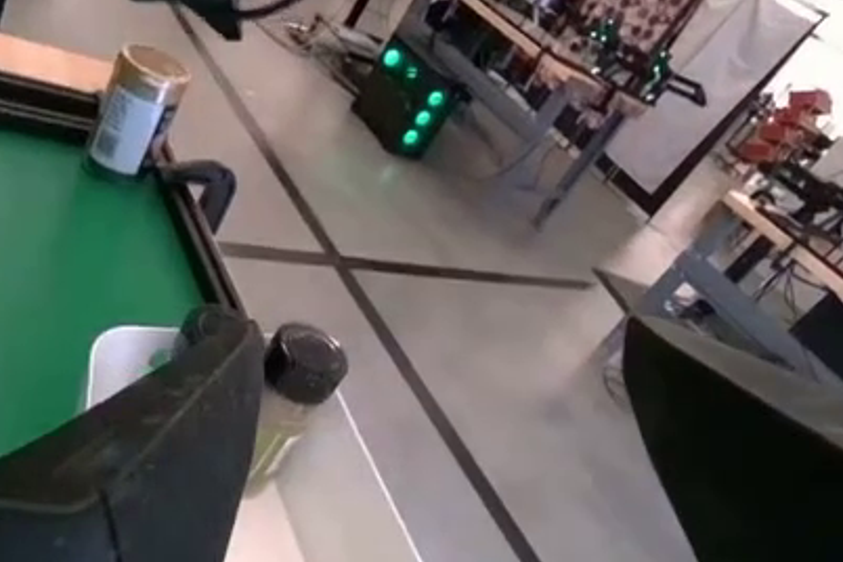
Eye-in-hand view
[request] Estimate the actual length of the can at (147, 84).
[reply] 11.1 centimetres.
[request] Figure out whether the can at (147, 84) or the lid at (305, 357) is nearer the camera.
[reply] The lid.
[request] Would the can at (147, 84) go between two walls 3 centimetres apart? Yes or no?
[reply] No.
